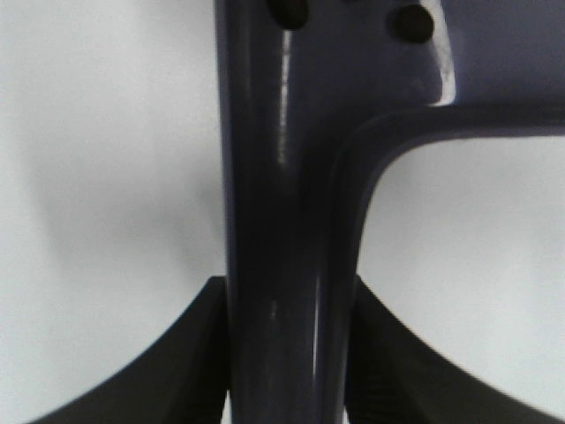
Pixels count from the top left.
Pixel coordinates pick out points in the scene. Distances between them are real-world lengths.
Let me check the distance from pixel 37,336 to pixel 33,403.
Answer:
Best guess: 3.2 centimeters.
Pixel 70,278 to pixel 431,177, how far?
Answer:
The distance is about 13.0 centimeters.
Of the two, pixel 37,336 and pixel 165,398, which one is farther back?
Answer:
It would be pixel 37,336.
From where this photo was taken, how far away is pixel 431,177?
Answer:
Depth: 15.0 centimeters.
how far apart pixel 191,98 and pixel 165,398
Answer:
9.3 centimeters
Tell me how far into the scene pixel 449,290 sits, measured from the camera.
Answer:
Approximately 16.5 centimeters.
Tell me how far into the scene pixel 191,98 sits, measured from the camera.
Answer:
13.6 centimeters, roughly.
